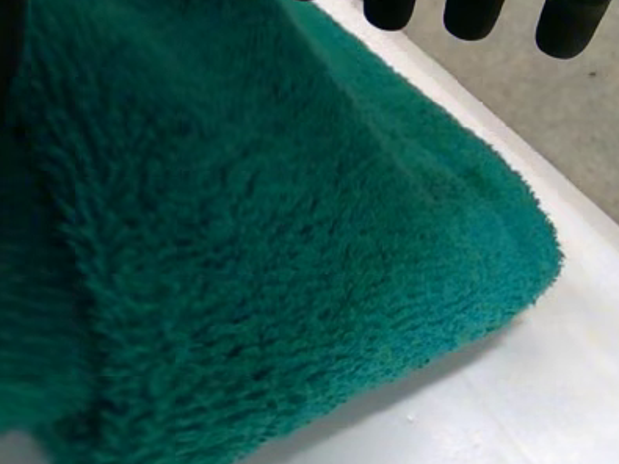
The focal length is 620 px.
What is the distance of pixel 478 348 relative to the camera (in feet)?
0.703

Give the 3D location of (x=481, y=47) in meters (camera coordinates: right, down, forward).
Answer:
(0.218, -0.233, 0.799)

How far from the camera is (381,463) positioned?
15.0 centimetres

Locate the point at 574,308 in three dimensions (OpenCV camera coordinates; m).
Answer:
(0.130, 0.038, 0.310)

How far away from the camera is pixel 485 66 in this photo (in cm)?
79.4

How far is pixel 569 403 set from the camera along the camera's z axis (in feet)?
0.726

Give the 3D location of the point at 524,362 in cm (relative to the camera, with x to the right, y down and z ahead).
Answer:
(7.7, 4.7, 22.6)

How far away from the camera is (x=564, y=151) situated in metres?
0.721

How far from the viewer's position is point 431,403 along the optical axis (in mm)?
177

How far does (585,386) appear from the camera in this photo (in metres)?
0.241

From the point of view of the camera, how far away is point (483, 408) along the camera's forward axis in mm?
189

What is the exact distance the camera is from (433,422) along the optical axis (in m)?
0.171
